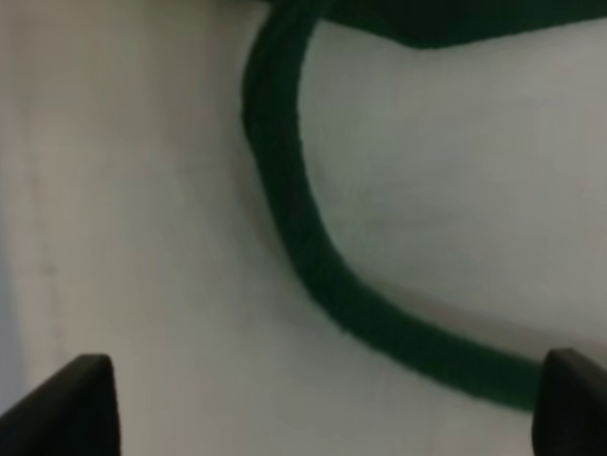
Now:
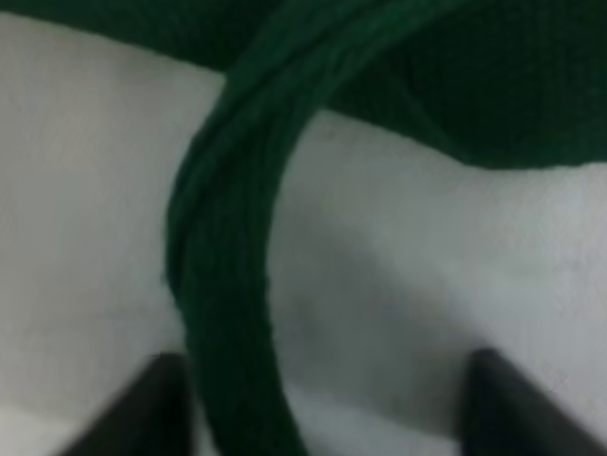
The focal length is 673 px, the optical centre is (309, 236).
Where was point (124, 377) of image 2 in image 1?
[231, 220]
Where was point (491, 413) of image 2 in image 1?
on the gripper
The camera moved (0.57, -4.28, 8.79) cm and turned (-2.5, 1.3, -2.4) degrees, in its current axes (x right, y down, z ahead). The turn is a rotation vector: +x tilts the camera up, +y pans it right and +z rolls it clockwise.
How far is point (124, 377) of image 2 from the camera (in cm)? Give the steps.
Same point in image 1: (231, 220)
Lens distortion: small
With the camera's turn undone = (231, 220) rotated by (2.5, -1.3, 2.4) degrees = (217, 187)
Shift in y = 187 − 377 = -190 px
Pixels from centre = 187 − 236 = -49 px
Depth = (focal length × move down − pixels from centre × move ahead) ÷ shift = (673 × (-4.28) − (-49) × 8.79) ÷ (-190) = (-2880.44 − (-430.71)) ÷ (-190) = -2449.73 ÷ (-190) = 12.9 cm
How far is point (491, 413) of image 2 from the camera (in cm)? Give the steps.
Same point in image 1: it moves with the camera, so can't triangulate
Depth by eye ≈ 11.2 cm
